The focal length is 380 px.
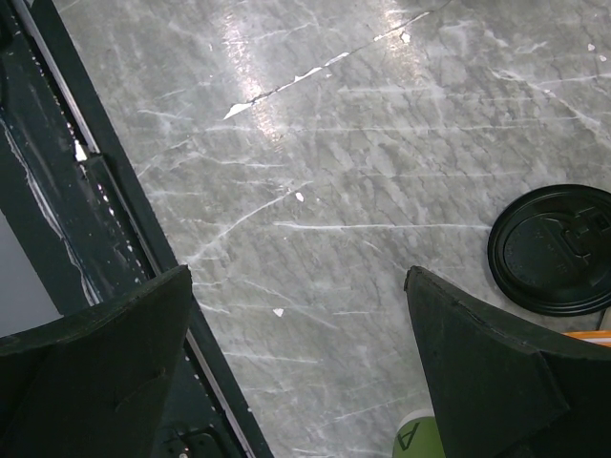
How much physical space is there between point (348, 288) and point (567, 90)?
0.709ft

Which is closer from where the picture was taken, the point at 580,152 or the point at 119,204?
the point at 580,152

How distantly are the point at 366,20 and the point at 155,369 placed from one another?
0.267 meters

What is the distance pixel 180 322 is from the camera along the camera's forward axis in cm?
13.6

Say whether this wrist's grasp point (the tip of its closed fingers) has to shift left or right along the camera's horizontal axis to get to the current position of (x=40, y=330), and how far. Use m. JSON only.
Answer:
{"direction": "left", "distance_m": 0.057}

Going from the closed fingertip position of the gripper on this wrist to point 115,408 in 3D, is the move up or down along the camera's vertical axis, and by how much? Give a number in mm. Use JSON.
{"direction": "down", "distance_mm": 27}

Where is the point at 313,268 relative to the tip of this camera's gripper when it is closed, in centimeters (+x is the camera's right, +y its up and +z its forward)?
(0.6, -1.7, 17.4)

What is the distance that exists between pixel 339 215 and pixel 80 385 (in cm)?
24.5

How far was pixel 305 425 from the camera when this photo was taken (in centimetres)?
35.9

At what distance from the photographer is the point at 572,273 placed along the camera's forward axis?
0.861 ft

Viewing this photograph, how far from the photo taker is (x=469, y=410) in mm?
91

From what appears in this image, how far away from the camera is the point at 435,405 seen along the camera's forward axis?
0.116 meters

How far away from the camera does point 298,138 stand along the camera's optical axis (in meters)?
0.302

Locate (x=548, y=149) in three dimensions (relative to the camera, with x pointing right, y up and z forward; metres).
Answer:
(0.169, 0.056, 0.266)

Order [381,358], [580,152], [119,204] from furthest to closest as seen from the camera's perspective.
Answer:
[119,204] > [381,358] > [580,152]

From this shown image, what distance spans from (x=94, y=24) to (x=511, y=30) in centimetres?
33.1

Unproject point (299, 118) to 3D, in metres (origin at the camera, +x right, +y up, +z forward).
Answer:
(-0.011, 0.086, 0.299)

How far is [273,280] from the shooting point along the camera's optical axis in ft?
1.094

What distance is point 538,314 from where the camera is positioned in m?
0.289

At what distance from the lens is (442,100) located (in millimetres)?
274

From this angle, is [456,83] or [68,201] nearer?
[456,83]

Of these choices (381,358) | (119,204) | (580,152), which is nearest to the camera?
(580,152)

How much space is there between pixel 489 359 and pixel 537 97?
0.247 metres

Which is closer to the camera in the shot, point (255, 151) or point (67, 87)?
point (255, 151)

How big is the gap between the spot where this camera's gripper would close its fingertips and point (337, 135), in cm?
17.3

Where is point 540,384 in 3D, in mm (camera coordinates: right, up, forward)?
(38, -26, 62)

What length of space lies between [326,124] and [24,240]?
12.94 inches
